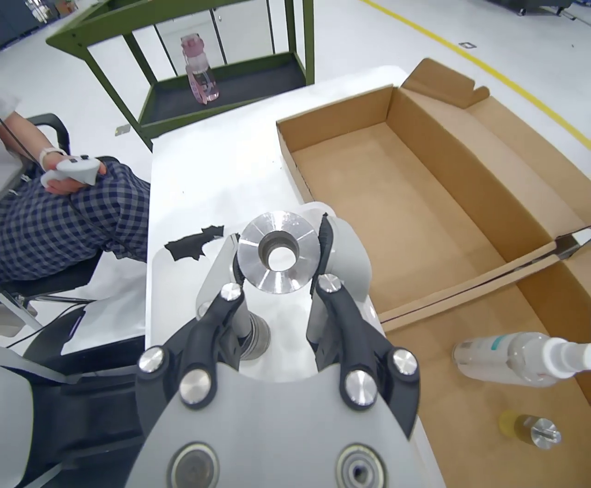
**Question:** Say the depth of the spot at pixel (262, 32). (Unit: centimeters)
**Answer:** Roughly 153.4 cm.

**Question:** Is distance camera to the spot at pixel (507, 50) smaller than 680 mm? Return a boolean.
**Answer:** False

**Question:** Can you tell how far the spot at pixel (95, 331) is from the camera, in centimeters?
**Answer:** Roughly 54.1 cm.

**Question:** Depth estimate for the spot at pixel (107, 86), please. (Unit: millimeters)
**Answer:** Roughly 631 mm.

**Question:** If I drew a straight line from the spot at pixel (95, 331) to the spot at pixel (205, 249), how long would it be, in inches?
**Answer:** Roughly 21.4 in.

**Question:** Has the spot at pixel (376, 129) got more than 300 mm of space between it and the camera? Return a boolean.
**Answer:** True

